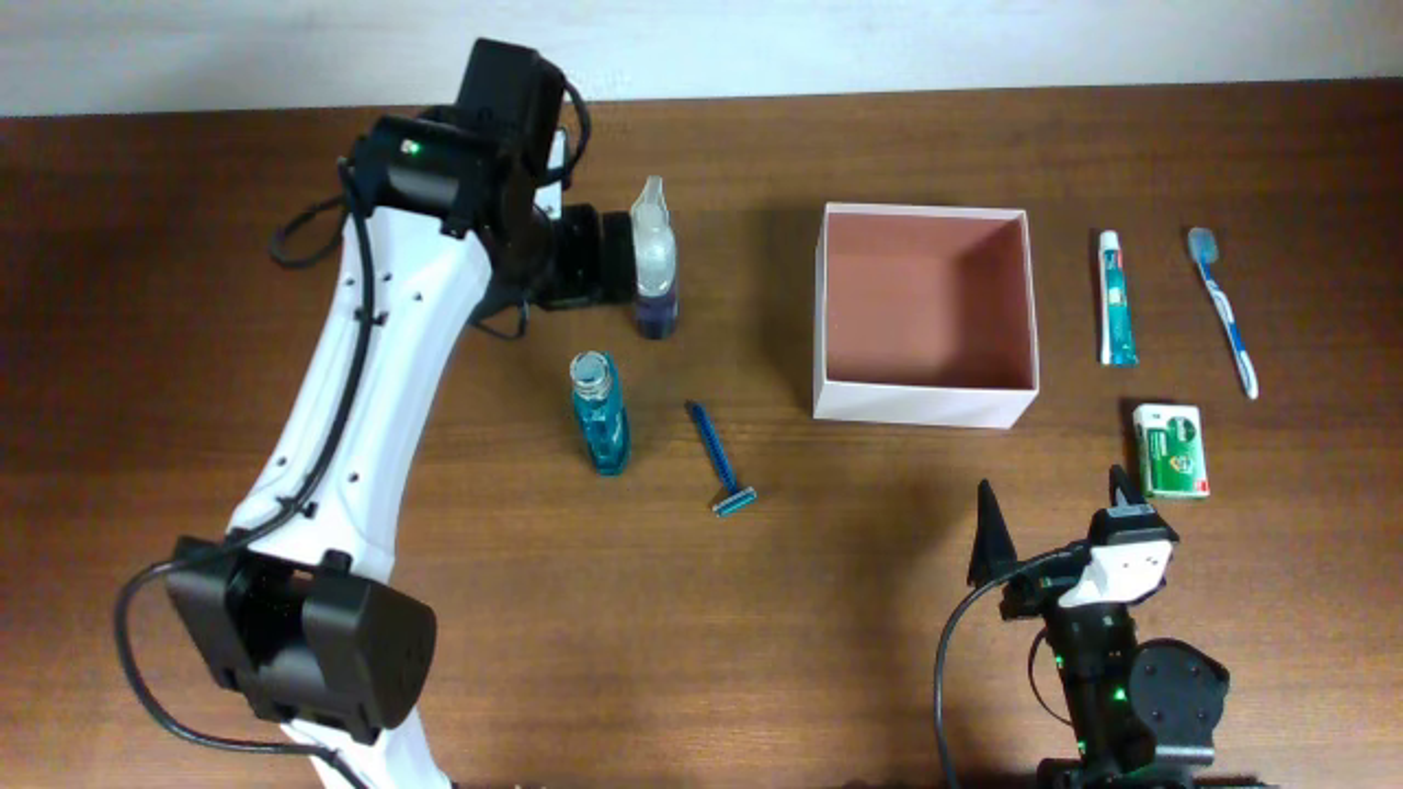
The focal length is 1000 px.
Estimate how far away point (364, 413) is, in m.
0.461
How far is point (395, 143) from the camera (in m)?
0.507
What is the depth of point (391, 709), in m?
0.483
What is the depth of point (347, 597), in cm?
42.8
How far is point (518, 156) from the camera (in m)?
0.538
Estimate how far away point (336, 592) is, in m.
0.429
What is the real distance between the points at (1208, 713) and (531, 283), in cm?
49.1
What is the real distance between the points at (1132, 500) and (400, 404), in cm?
53.8
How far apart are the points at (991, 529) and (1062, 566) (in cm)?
5.3
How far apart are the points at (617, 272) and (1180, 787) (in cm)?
50.8
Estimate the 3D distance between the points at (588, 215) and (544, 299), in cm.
6.4
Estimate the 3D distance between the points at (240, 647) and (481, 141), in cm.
26.9
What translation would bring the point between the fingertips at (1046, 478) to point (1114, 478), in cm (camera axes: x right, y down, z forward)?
4.8, -0.1, -1.1
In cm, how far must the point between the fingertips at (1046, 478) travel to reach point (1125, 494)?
5.7
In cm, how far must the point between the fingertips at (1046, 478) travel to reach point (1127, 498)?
5.9
